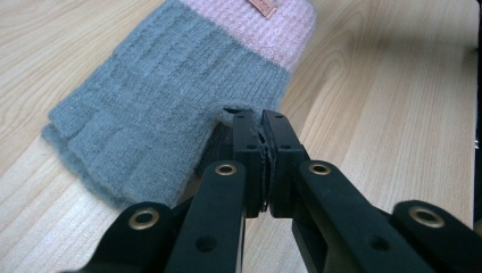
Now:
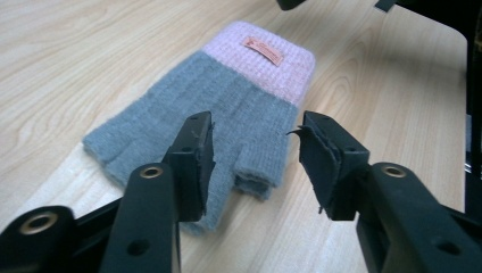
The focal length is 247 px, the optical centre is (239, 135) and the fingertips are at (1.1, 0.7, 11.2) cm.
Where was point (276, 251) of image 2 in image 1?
[257, 248]
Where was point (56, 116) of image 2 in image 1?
[14, 108]
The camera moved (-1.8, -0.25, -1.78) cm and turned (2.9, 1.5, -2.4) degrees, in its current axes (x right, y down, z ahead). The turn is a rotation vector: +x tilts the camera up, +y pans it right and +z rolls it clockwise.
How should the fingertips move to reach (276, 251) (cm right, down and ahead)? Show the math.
Same point in image 1: (257, 248)
Lens distortion: small
Without the rotation = (257, 248) rotated by (-2.9, -1.5, 2.4) degrees = (246, 264)
Disparity in x = 246 - 276 = -30 px
Pixels from centre = 246 - 239 = 7 px
Depth = (focal length · move right - pixels from centre · move ahead) / disparity = (247 · (-1.8) - 7 · (-1.78)) / (-30) = (-444.6 - (-12.46)) / (-30) = -432.14 / (-30) = 14.4 cm
Right of the camera = (x - centre x) · depth / focal length = (276 - 239) · 14.4 / 247 = 2.2 cm
Down from the camera = (y - centre y) · depth / focal length = (251 - 135) · 14.4 / 247 = 6.8 cm
From the fingertips = (right, down, depth) - fingertips = (2.2, 6.8, 14.4) - (1.1, 0.7, 11.2) = (1.1, 6.1, 3.2) cm
Is that point where the fingertips would close? no
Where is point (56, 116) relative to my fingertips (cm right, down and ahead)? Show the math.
Same point in image 1: (14, 108)
Lens distortion: small
Without the rotation = (14, 108) rotated by (-2.9, -1.5, 2.4) degrees = (4, 110)
Disparity in x = 4 - 56 = -52 px
Pixels from centre = 4 - 239 = -235 px
Depth = (focal length · move right - pixels from centre · move ahead) / disparity = (247 · (-1.8) - (-235) · (-1.78)) / (-52) = (-444.6 - 418.3) / (-52) = -862.9 / (-52) = 16.6 cm
Right of the camera ≈ -12.5 cm
Down from the camera ≈ -1.3 cm
From the fingertips = (right, down, depth) - fingertips = (-12.5, -1.3, 16.6) - (1.1, 0.7, 11.2) = (-13.6, -2.0, 5.4) cm
Is that point where the fingertips would close? no
